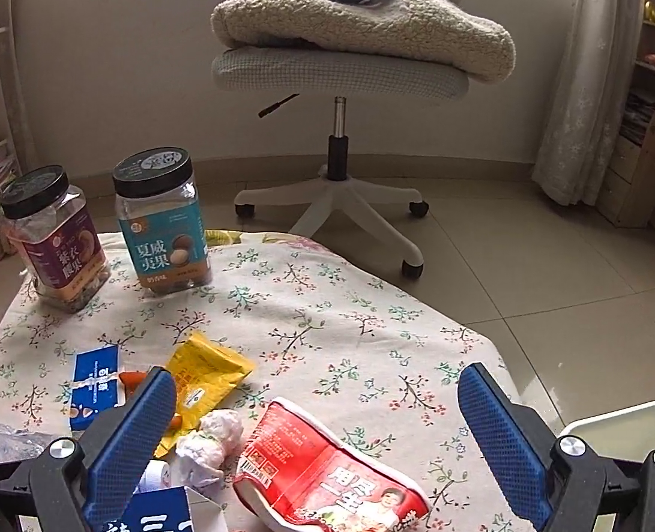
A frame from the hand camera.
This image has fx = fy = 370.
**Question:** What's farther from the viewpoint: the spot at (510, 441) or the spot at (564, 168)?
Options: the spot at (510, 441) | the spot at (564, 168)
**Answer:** the spot at (564, 168)

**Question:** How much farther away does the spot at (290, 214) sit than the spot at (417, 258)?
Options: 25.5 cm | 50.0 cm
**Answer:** 25.5 cm

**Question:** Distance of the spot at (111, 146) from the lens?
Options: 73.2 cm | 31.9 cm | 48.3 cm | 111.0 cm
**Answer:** 111.0 cm

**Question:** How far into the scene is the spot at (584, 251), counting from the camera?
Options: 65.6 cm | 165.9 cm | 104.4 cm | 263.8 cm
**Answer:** 104.4 cm

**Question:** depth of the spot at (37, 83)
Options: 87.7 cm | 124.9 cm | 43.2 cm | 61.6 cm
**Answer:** 87.7 cm

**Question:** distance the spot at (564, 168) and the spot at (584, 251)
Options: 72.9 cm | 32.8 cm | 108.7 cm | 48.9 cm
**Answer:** 32.8 cm

